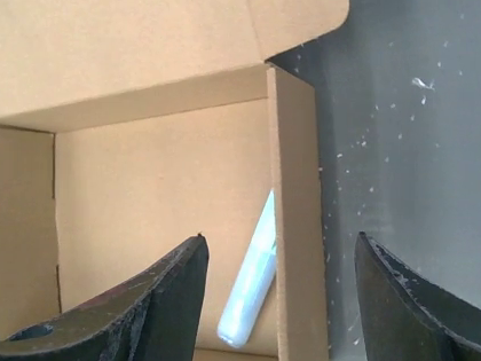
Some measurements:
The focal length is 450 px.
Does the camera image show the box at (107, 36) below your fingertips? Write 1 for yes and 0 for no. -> 0.
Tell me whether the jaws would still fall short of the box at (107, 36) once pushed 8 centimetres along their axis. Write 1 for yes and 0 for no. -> 1
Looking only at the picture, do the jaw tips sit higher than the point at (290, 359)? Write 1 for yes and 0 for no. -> 1.
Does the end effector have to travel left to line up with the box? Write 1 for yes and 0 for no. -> 1
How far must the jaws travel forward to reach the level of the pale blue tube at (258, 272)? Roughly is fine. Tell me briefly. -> Something like 7 centimetres.
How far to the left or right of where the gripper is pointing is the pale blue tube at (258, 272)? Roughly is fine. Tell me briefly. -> Roughly 2 centimetres to the left.
